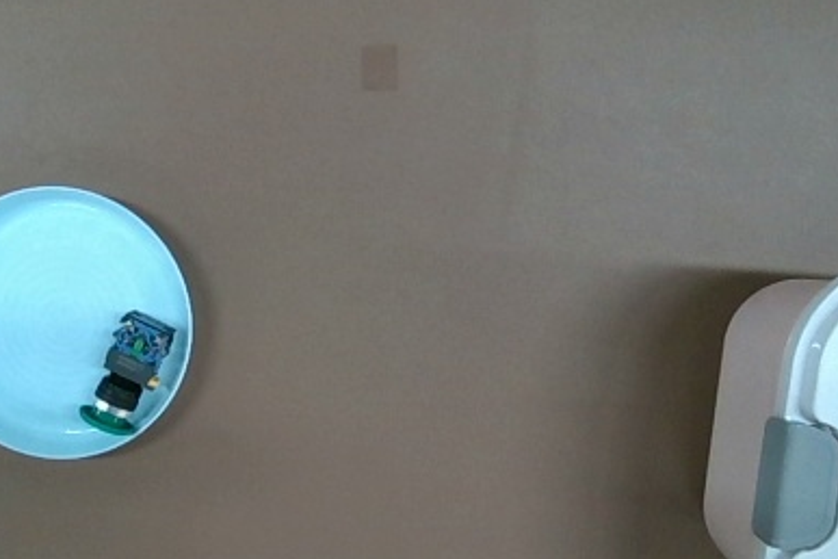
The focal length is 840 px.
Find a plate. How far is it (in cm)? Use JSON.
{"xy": [7, 287], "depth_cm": 57.6}
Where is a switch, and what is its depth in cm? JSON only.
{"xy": [128, 369], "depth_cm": 54.5}
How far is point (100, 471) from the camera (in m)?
0.59
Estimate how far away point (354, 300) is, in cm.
56.7
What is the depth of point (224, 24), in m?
0.55
